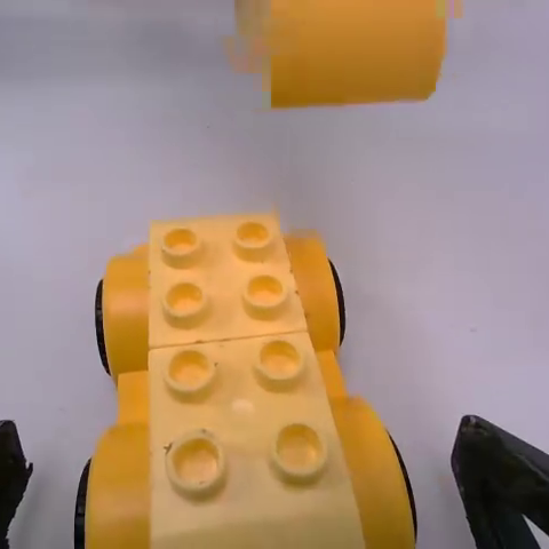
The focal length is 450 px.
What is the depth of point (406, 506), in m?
0.073
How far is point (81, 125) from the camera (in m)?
0.211
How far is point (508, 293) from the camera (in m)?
0.144
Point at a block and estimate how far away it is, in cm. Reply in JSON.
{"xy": [220, 275], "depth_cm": 9.4}
